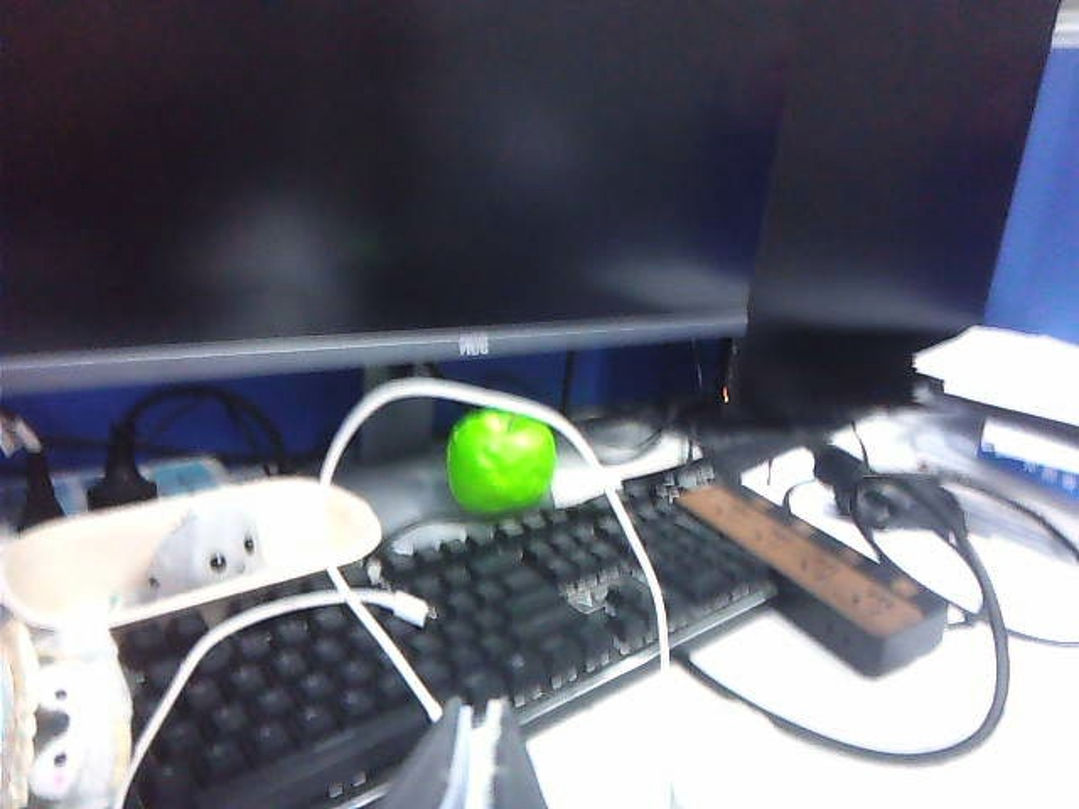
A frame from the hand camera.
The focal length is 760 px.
The brown power strip is how far from the camera?
(A) 0.47 meters
(B) 0.24 meters
(A)
How long is the brown power strip please?
(A) 0.19 meters
(B) 0.06 meters
(C) 0.09 meters
(D) 0.13 meters
(A)
